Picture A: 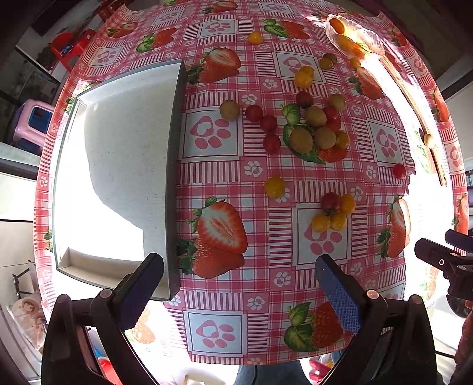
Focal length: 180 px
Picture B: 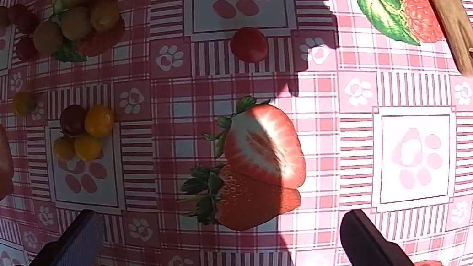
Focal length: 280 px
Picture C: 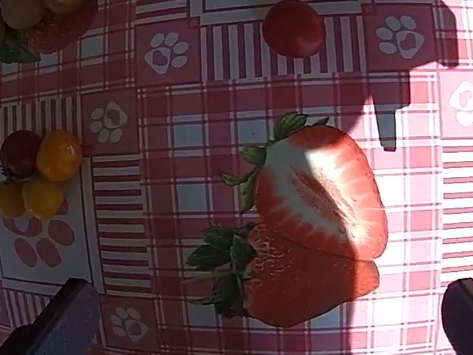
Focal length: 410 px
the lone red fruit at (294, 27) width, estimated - 2.4 centimeters
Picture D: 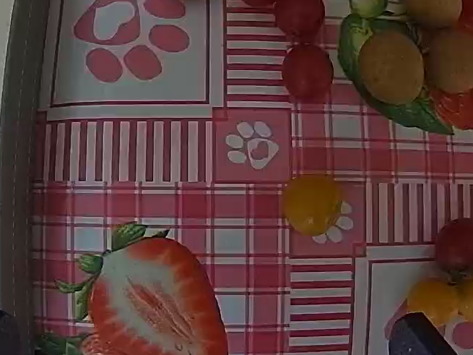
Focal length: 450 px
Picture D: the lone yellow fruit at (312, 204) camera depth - 15.2 centimeters
